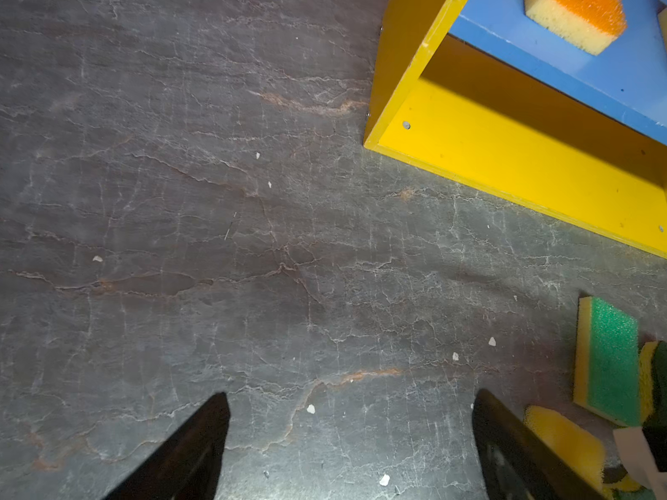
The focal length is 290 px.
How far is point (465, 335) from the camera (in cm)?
28.6
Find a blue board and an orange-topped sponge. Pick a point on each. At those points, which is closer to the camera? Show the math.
Blue board: at (622, 81), depth ≈ 22.5 cm
Orange-topped sponge: at (585, 18), depth ≈ 19.9 cm
Compare the depths: 19.9 < 22.5
Closer to the camera: orange-topped sponge
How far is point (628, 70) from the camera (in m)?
0.233
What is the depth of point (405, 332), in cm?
26.7
